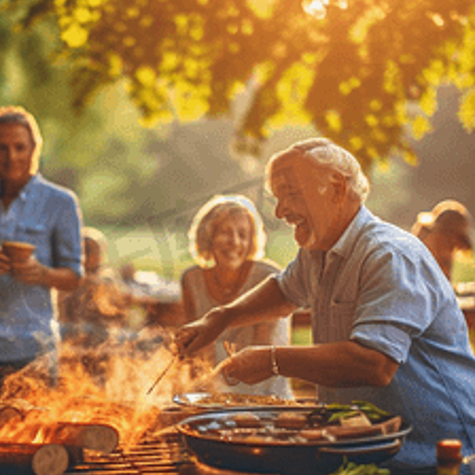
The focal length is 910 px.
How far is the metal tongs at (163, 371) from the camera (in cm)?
415.0
